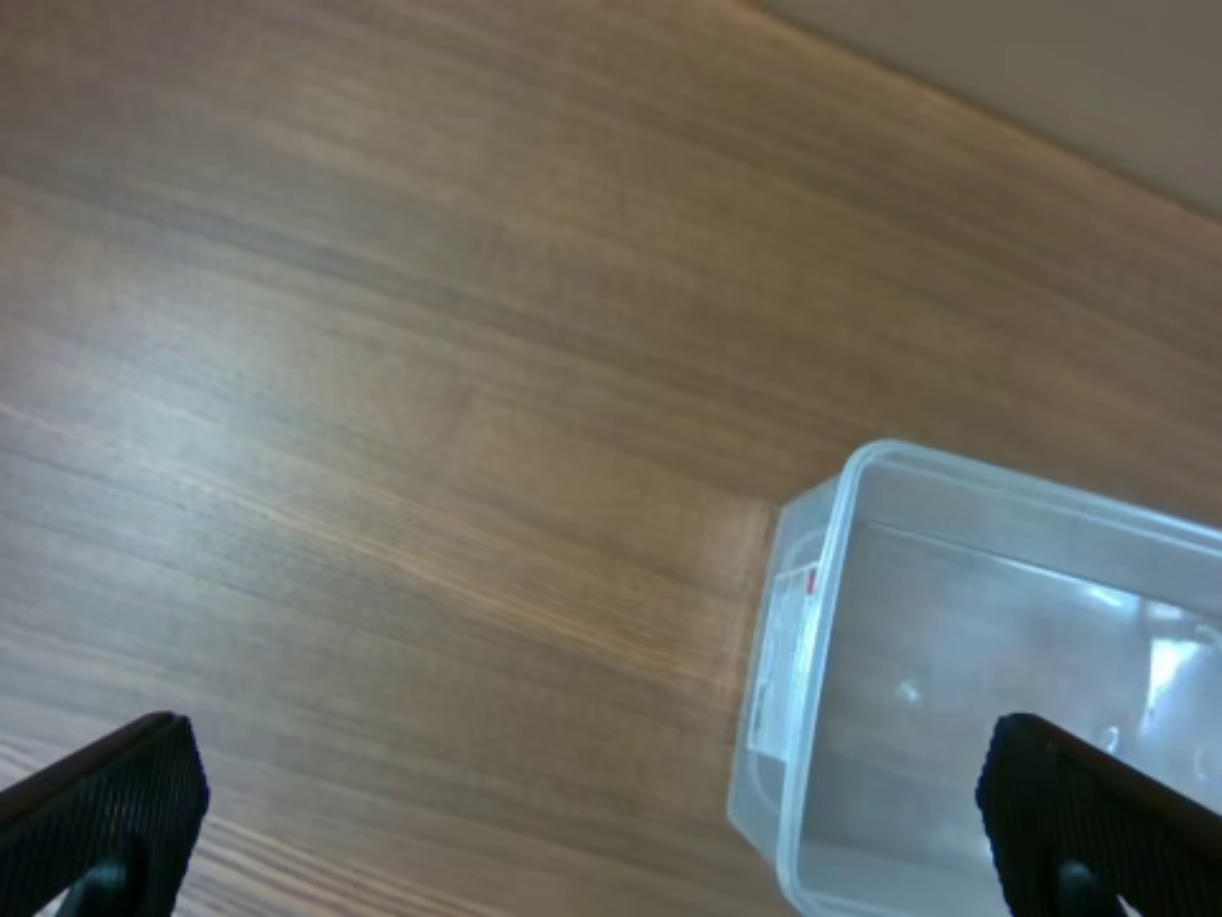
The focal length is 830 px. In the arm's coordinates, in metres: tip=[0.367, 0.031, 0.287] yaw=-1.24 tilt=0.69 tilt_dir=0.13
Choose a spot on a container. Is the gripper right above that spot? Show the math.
Container: at (986, 594)
Going straight down, the gripper lands at: (491, 672)
Error right in the image ≈ 0.258 m
Error up in the image ≈ 0.041 m
Image right, in the arm's axes = (cos(yaw), sin(yaw)) = (cos(-1.24), sin(-1.24)) = (0.325, -0.946)
Image up, in the arm's axes = (-sin(yaw), cos(yaw)) = (0.946, 0.325)
Move = error right × image right + error up × image up = 0.258 × (0.325, -0.946) + 0.041 × (0.946, 0.325) = (0.123, -0.231) m
Goal = tip + move = (0.367, 0.031) + (0.123, -0.231) = (0.490, -0.200) m
Length of the move = √(0.123² + (-0.231)²) = 0.262 m
Lined up (within 0.02 m)? 0.262 ≥ 0.02, so no
